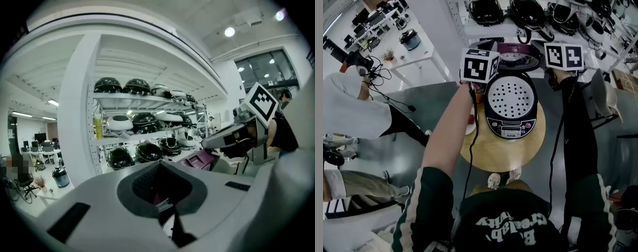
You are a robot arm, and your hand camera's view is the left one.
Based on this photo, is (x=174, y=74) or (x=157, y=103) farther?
(x=174, y=74)

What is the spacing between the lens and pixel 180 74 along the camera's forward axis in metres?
1.871

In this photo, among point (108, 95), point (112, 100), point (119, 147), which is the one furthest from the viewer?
point (119, 147)

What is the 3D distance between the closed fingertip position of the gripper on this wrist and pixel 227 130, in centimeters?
14.0

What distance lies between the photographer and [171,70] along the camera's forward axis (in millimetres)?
1511

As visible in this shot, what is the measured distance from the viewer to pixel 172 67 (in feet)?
4.772

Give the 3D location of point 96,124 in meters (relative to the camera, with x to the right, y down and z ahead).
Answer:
(-0.540, -0.002, 0.548)

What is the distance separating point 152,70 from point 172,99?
50.39 inches

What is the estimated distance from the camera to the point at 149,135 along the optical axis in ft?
2.568

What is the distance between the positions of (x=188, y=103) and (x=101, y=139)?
48.07 inches

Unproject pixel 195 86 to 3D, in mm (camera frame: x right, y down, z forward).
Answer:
(1472, -1495, 2549)

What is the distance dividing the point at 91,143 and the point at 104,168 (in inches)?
19.93

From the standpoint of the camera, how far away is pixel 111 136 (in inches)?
24.70

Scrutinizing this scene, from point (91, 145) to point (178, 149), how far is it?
41.62 inches

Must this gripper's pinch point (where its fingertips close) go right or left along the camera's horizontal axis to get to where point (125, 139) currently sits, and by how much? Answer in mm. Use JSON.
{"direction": "left", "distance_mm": 316}

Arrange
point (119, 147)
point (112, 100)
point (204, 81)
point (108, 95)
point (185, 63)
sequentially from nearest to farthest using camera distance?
point (108, 95) < point (112, 100) < point (119, 147) < point (185, 63) < point (204, 81)

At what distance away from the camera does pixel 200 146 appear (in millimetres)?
1314

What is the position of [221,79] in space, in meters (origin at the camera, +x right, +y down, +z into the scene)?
(3.654, -2.629, 3.166)

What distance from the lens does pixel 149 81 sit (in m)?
2.110

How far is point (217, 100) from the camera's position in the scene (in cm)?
360.0

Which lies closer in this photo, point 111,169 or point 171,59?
point 111,169

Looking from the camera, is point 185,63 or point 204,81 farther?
point 204,81

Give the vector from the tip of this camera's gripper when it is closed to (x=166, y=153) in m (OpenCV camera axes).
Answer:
(0.124, 0.398, 0.984)

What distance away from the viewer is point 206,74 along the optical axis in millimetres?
1555

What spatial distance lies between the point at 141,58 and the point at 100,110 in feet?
4.239

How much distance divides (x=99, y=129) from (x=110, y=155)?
1.340 feet

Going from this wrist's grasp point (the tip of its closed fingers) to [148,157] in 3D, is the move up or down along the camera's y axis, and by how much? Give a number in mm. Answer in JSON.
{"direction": "down", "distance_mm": 365}
